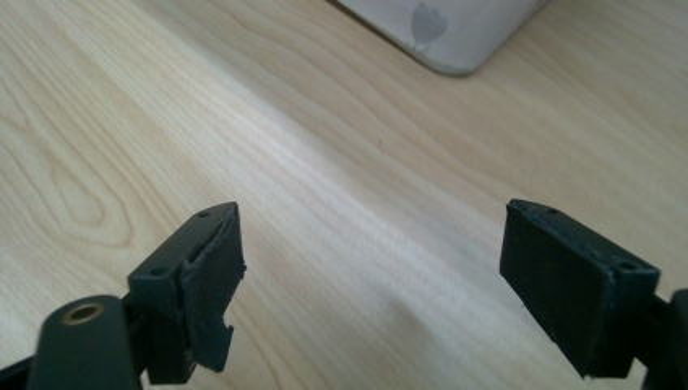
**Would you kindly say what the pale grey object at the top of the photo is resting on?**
The pale grey object is resting on a light wood-grain surface.

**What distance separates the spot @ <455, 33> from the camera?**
16.8 centimeters

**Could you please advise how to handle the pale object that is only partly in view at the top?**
Bring it fully into view before gripping.

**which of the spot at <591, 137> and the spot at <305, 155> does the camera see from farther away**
the spot at <591, 137>

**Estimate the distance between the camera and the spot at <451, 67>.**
18.2 centimeters

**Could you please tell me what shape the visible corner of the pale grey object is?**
The visible corner is rounded.

